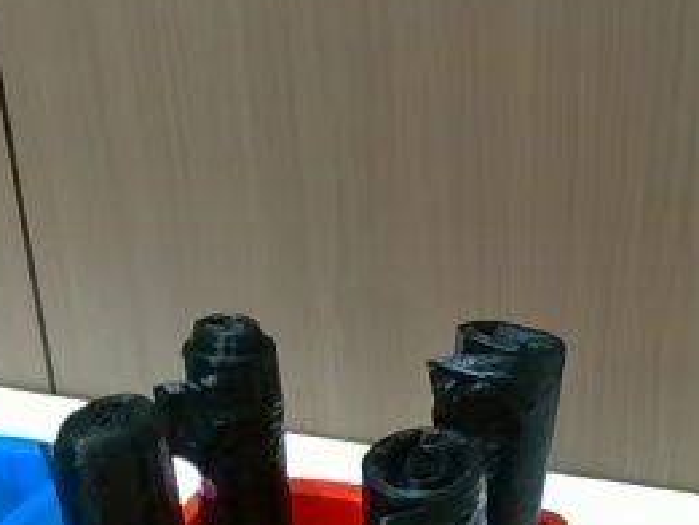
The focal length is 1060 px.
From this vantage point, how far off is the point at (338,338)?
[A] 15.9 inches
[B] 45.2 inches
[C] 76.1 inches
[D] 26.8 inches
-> D
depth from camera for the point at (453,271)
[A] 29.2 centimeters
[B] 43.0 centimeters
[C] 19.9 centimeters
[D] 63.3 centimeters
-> D
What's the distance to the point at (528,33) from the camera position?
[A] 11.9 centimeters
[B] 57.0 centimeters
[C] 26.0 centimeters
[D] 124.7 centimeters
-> B
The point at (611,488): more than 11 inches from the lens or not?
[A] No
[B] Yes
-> B
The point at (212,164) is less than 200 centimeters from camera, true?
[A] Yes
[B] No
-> A
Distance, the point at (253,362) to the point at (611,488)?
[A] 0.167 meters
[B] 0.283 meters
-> B
